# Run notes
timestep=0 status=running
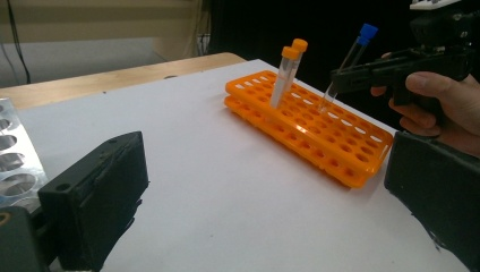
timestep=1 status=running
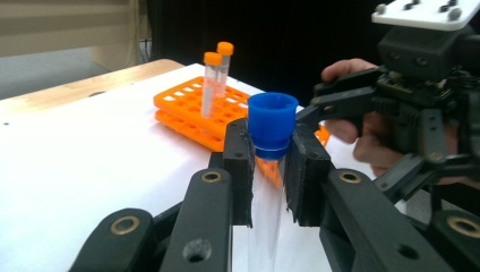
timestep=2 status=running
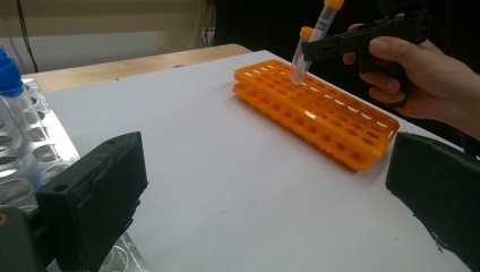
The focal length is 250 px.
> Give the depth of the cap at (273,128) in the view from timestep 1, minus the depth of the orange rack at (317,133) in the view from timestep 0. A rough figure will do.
-0.24m
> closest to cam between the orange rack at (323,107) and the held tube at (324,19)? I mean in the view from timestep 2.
the held tube
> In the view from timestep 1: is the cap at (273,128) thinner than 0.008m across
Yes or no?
no
